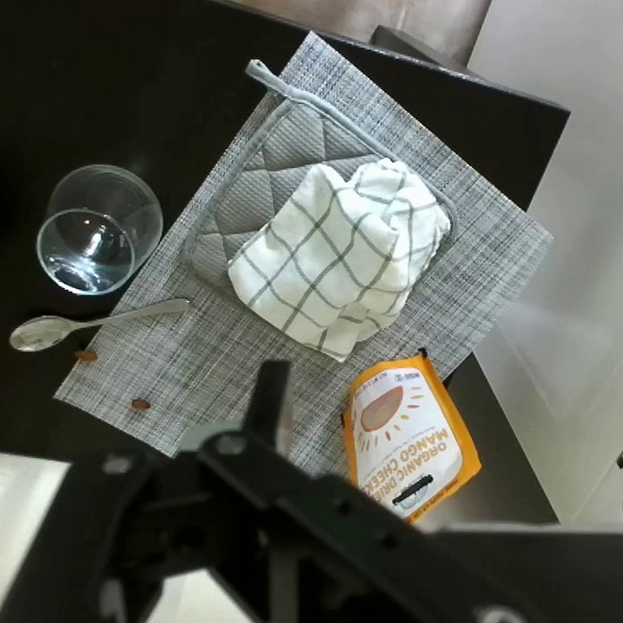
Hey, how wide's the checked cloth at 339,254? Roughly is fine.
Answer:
The checked cloth at 339,254 measures 18 centimeters across.
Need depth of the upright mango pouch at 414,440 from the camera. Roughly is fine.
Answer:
The scene depth at the upright mango pouch at 414,440 is 58 centimeters.
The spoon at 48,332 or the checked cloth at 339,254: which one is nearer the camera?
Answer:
Weighing the spoon at 48,332 against the checked cloth at 339,254 for camera distance, the nearer is the checked cloth.
